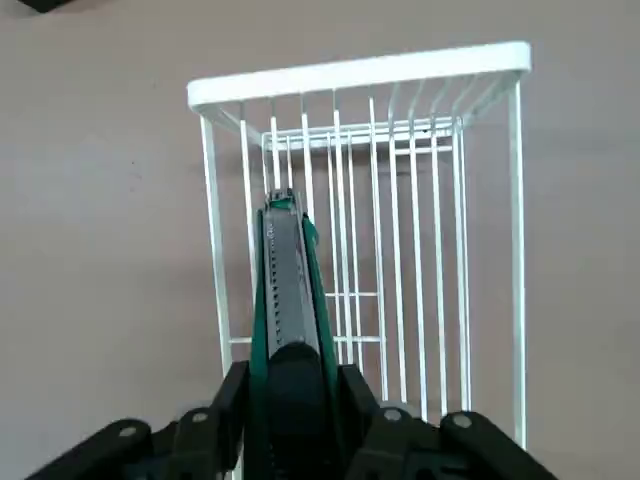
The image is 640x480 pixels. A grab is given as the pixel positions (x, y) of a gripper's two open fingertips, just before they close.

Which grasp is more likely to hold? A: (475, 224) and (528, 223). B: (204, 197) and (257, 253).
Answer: A

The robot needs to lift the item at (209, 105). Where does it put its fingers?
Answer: [[344, 52], [348, 133]]

